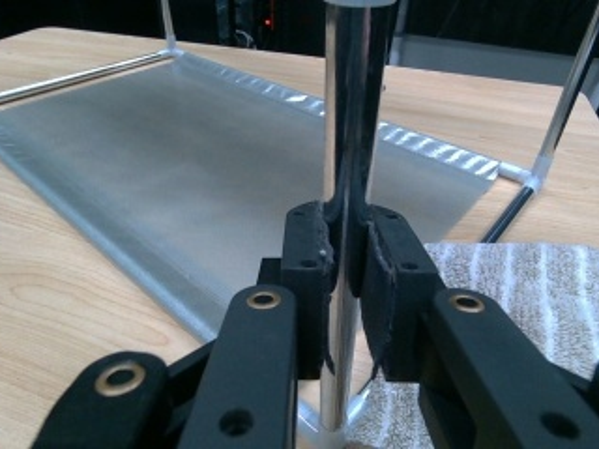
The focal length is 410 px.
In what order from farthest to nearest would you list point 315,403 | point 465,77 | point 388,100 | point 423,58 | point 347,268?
1. point 423,58
2. point 465,77
3. point 388,100
4. point 315,403
5. point 347,268

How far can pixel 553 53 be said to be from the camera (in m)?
1.508

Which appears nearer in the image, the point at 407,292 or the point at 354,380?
the point at 407,292

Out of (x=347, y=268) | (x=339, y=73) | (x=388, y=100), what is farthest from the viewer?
(x=388, y=100)

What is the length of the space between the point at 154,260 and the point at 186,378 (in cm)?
19.8

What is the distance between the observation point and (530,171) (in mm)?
321

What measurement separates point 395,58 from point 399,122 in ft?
4.535

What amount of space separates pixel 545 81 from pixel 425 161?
1469mm

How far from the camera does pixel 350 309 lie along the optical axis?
0.100 metres

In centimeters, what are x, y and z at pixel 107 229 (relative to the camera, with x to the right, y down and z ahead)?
(-12.8, 0.3, 27.5)

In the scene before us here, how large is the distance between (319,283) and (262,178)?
254mm

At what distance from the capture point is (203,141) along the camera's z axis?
0.370 m

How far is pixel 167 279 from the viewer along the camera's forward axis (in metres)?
0.240

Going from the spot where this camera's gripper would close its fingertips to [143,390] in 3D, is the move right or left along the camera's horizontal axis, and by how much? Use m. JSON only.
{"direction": "left", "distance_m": 0.032}

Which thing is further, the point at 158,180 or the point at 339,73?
the point at 158,180

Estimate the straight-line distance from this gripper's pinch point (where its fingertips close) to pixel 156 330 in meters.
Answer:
0.140

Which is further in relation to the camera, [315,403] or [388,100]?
[388,100]

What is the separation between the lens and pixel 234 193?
30.7 centimetres

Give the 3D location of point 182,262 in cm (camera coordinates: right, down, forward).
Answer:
(-7.2, 2.4, 25.1)

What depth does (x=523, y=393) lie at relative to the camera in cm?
5.0

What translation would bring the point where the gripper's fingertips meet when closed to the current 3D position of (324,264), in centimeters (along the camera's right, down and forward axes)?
(-0.6, 0.1, -3.3)

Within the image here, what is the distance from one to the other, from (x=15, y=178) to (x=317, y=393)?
29.2 cm

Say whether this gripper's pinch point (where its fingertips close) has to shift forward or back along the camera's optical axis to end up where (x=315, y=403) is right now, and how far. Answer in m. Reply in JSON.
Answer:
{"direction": "forward", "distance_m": 0.069}

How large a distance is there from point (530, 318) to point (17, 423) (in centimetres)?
25.2

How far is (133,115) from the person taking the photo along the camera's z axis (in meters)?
0.413

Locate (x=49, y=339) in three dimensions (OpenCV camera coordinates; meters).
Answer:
(-0.127, 0.058, 0.208)

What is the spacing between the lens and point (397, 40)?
158.3 cm
